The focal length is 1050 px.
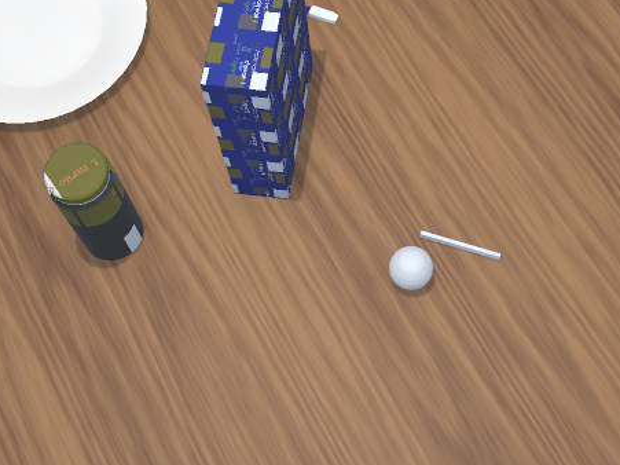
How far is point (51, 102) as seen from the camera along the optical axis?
3.725ft

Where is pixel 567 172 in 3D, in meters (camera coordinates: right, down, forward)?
(0.265, -0.062, 1.076)

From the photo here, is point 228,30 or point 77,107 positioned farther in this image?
point 77,107

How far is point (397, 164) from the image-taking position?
109.3 centimetres

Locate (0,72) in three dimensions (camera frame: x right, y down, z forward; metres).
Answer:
(-0.343, -0.178, 1.167)

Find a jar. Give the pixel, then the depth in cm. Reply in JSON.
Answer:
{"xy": [94, 201], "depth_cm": 95.3}

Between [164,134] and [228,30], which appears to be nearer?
[228,30]

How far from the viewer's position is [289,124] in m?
1.03

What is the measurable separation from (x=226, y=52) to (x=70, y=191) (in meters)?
0.19

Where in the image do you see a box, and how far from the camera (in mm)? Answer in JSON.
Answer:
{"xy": [259, 63], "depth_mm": 894}

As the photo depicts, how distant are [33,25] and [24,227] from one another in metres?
0.25

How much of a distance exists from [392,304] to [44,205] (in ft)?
1.25

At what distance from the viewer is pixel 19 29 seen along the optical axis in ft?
3.90

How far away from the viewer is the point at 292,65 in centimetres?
100.5

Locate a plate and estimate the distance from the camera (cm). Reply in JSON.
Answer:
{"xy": [32, 25], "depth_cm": 118.8}

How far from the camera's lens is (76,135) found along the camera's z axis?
113.3 cm

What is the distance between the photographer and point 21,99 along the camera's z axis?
1.14 meters

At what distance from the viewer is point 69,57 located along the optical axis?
116.8 centimetres

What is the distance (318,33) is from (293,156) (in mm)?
165
